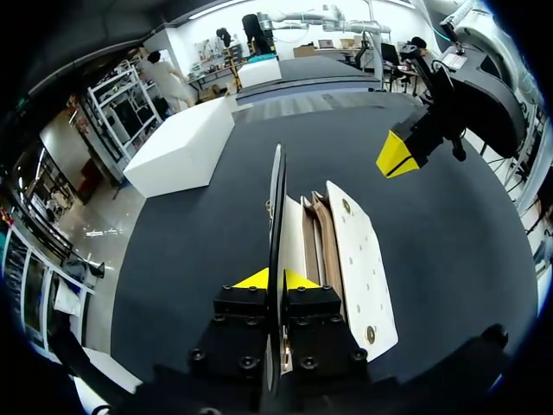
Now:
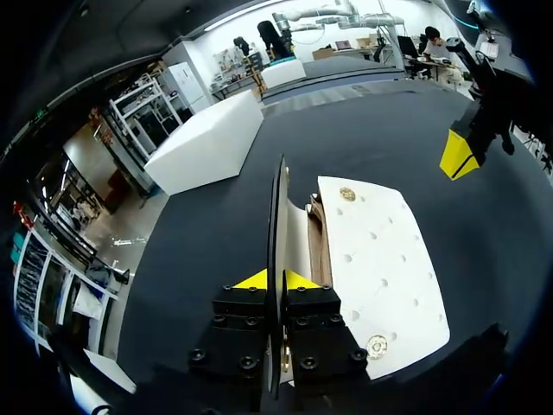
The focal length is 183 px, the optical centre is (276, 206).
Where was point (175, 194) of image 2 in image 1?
[151, 198]
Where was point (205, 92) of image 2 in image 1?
[181, 82]
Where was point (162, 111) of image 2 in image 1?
[138, 99]
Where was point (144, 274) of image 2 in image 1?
[129, 273]
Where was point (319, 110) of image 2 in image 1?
[287, 120]
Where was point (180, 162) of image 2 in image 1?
[157, 170]
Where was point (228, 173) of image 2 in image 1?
[199, 183]
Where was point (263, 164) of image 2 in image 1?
[231, 175]
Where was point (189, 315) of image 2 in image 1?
[173, 307]
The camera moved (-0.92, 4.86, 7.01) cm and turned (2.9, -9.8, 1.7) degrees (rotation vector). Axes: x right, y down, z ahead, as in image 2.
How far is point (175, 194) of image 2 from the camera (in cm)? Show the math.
Match in image 1: (151, 198)
Lens distortion: too large to triangulate
Depth: about 56.1 cm
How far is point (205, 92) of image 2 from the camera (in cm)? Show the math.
Match in image 1: (181, 82)
Lens distortion: too large to triangulate
Depth: about 394.0 cm
